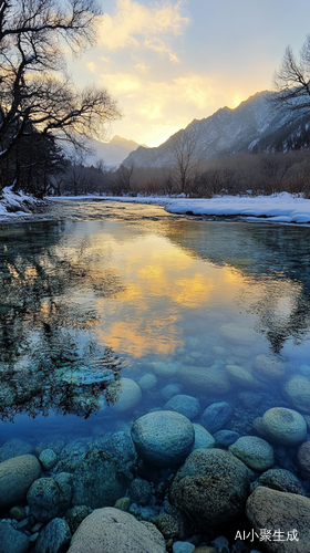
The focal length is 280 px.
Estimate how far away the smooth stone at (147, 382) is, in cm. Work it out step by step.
Edges: (138, 381), (157, 381)
True size: about 12.0 cm
Size in pixels = 157 - 138 = 19 px
Distance = focal length * true size / size in pixels = 280 * 12.0 / 19 = 176.8 cm
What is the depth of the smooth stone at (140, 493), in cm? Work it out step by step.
Edges: (140, 478), (140, 505)
True size: about 11.4 cm
Size in pixels = 505 - 478 = 27 px
Distance = focal length * true size / size in pixels = 280 * 11.4 / 27 = 118.2 cm
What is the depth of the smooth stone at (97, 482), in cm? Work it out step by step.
Edges: (96, 448), (96, 508)
True size: about 25.8 cm
Size in pixels = 508 - 448 = 60 px
Distance = focal length * true size / size in pixels = 280 * 25.8 / 60 = 120.4 cm
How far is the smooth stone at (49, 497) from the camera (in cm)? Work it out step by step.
Edges: (44, 477), (44, 522)
True size: about 17.9 cm
Size in pixels = 522 - 477 = 45 px
Distance = focal length * true size / size in pixels = 280 * 17.9 / 45 = 111.4 cm
